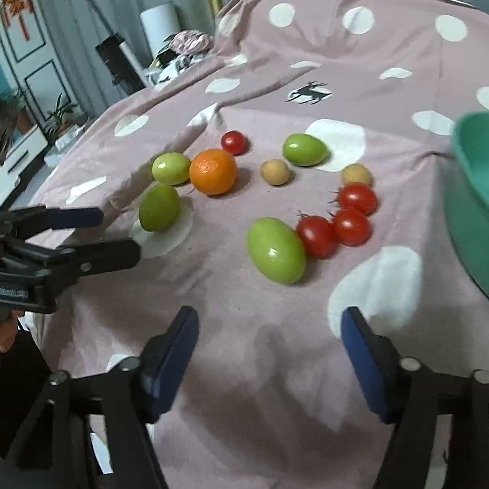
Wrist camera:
(1) How long would a straight line from the glossy green fruit at (275, 246) to the spotted cloth at (270, 432) be?
Solution: 0.111 meters
(2) Camera-to-glossy green fruit at (275, 246) range?
Solution: 0.169 meters from the camera.
(3) I need the width of the glossy green fruit at (275, 246).
Solution: 0.034 meters wide.
(4) From end to end, how long is the glossy green fruit at (275, 246)?
Solution: 0.050 meters or so.
